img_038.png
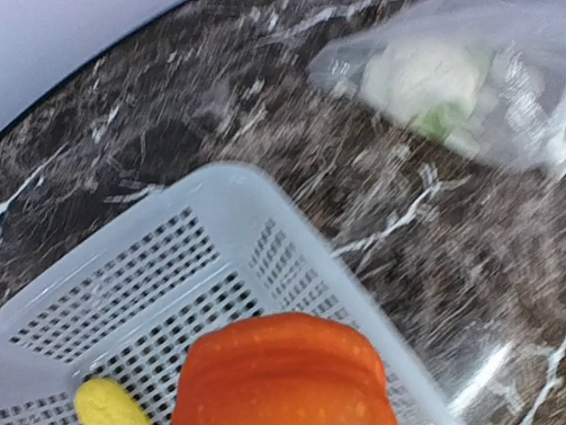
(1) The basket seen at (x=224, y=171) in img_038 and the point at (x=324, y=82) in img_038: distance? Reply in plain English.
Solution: The distance is about 20.9cm.
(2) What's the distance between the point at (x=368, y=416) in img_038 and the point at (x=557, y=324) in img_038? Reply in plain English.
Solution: Roughly 37.2cm.
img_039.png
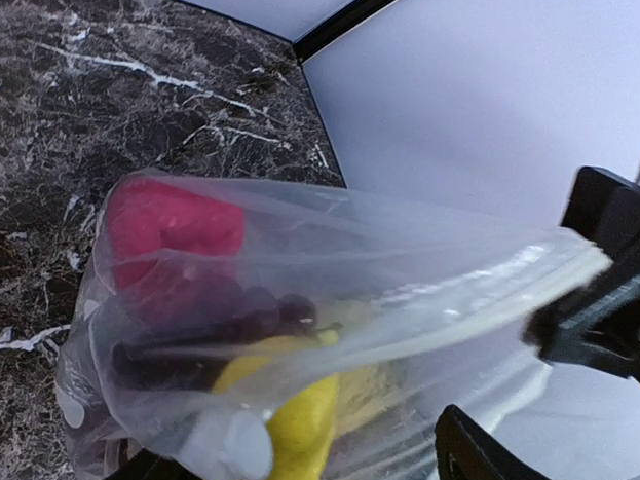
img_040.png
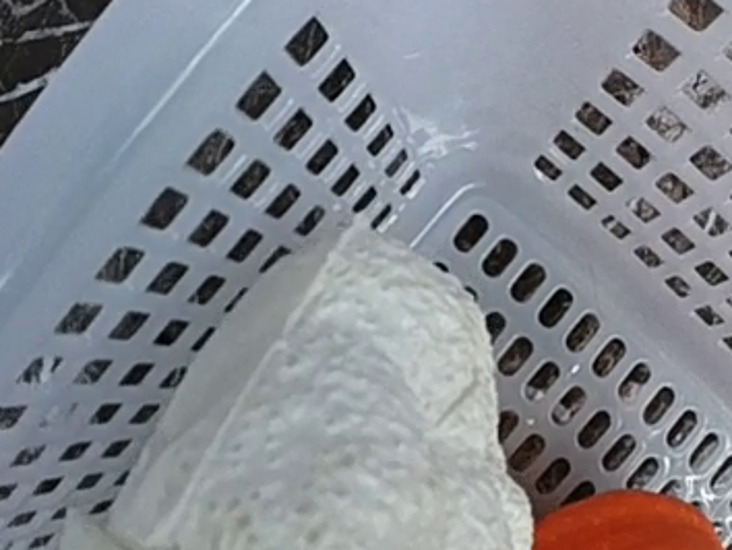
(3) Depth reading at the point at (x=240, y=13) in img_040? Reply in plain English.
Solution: Roughly 8.1cm from the viewpoint.
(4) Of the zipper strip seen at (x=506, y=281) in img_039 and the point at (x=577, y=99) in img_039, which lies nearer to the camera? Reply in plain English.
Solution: The zipper strip seen at (x=506, y=281) in img_039, by the look of it.
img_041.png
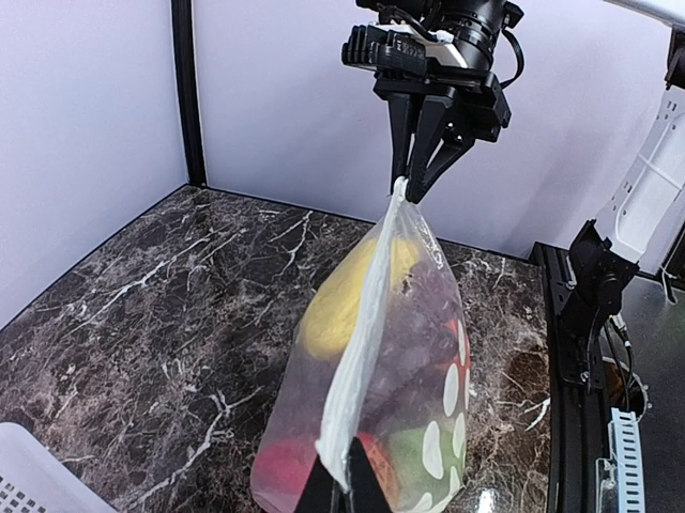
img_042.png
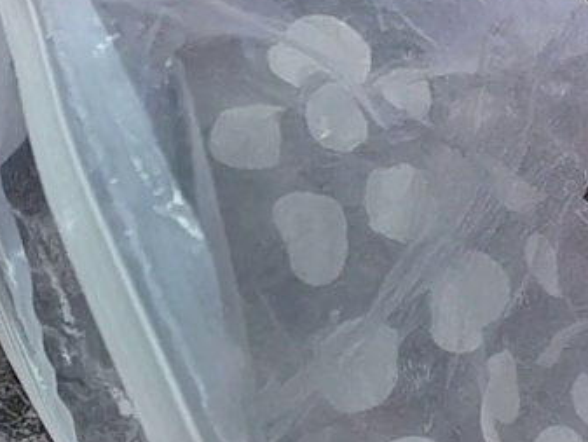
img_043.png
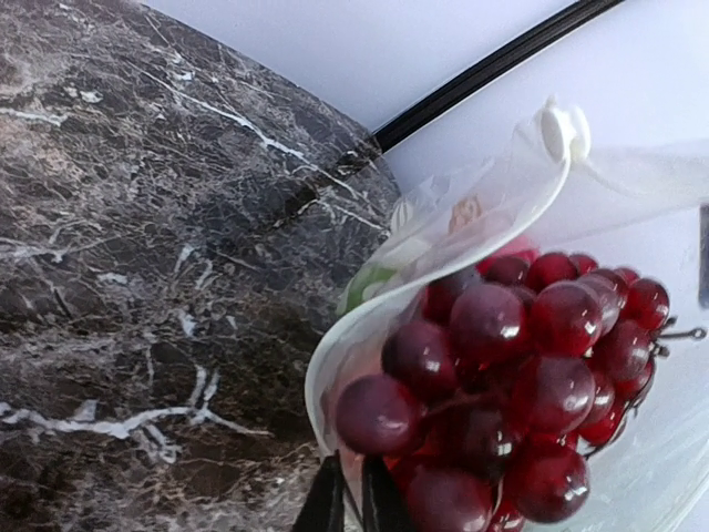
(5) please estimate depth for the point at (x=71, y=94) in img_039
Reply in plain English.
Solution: About 23.2cm from the camera.
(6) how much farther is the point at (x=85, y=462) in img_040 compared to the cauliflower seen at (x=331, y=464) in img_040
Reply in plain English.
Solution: Around 4.9cm deeper.
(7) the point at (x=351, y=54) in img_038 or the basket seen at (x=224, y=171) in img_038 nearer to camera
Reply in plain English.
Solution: It looks like the basket seen at (x=224, y=171) in img_038 is nearer.
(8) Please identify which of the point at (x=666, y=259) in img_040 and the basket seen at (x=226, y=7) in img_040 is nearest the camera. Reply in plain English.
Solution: Should be the basket seen at (x=226, y=7) in img_040.
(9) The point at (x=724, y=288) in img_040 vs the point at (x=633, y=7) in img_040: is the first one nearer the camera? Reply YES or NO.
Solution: NO.
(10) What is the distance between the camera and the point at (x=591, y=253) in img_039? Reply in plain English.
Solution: About 7.7cm from the camera.
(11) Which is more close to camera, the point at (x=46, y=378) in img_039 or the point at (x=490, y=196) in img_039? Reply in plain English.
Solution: The point at (x=46, y=378) in img_039 is nearer.
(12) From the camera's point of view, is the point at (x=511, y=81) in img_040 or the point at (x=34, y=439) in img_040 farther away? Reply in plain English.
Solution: The farther one is the point at (x=511, y=81) in img_040.
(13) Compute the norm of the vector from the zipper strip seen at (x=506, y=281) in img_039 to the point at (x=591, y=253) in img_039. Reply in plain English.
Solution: 3.1cm
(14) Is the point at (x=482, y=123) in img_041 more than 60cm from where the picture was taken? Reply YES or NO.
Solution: NO.
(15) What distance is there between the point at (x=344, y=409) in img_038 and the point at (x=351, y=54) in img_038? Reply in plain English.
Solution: About 40.2cm apart.
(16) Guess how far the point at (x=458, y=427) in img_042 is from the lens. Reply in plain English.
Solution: Close to 24.2cm.
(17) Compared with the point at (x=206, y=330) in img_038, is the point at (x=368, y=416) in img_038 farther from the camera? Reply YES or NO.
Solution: NO.
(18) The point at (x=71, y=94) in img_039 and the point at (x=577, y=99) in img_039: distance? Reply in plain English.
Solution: I'd say 59.5cm.
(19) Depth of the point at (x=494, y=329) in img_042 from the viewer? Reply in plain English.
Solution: It's 25.5cm away.
